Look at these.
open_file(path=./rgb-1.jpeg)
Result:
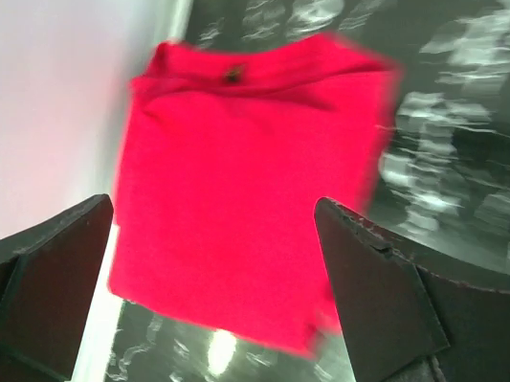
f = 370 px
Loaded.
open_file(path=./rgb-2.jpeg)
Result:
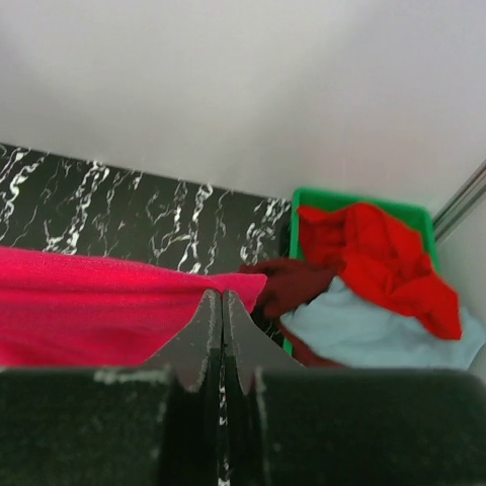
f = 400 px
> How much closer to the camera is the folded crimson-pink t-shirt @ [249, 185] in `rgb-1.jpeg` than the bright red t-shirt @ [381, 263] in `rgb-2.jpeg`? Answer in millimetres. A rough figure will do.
241 millimetres
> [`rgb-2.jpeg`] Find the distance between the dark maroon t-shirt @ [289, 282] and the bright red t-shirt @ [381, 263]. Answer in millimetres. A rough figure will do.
approx. 131 millimetres
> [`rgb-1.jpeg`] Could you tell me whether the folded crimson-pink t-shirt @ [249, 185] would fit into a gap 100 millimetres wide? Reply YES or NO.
NO
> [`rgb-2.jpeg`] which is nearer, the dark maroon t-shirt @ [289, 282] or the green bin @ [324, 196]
the dark maroon t-shirt
